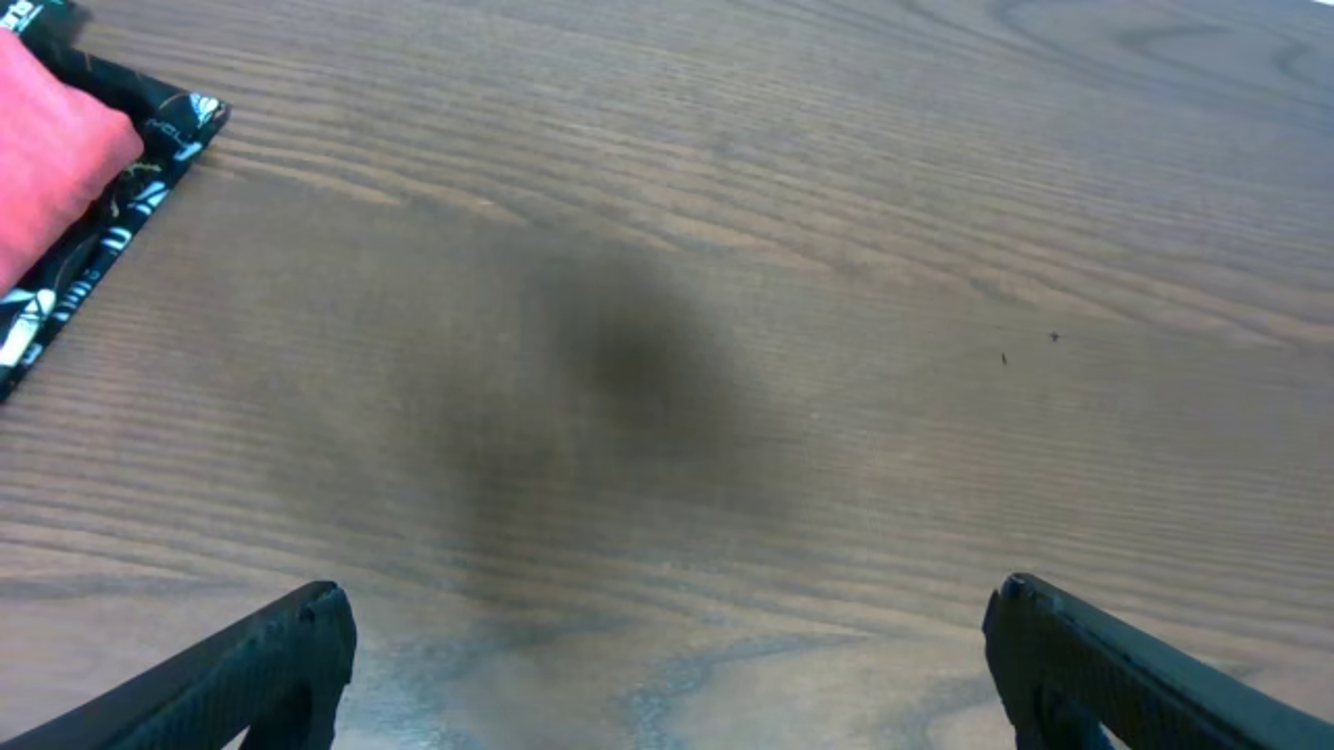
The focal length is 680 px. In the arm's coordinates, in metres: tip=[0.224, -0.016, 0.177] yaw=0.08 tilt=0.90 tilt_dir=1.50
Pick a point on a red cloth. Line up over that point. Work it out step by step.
Red cloth: at (53, 134)
Spot straight below the gripper: (572, 658)
Error right in the image ≈ -0.203 m
Error up in the image ≈ 0.170 m
Image right, in the arm's axes = (cos(yaw), sin(yaw)) = (cos(0.08), sin(0.08)) = (0.997, 0.080)
Image up, in the arm's axes = (-sin(yaw), cos(yaw)) = (-0.080, 0.997)
Move = error right * image right + error up * image up = -0.203 * (0.997, 0.080) + 0.170 * (-0.080, 0.997) = (-0.216, 0.153) m
New position = tip + move = (0.224, -0.016) + (-0.216, 0.153) = (0.008, 0.137) m
Distance to move = sqrt((-0.216)^2 + 0.153^2) = 0.265 m
Already lined up (within 0.02 m)? 0.265 >= 0.02, so no
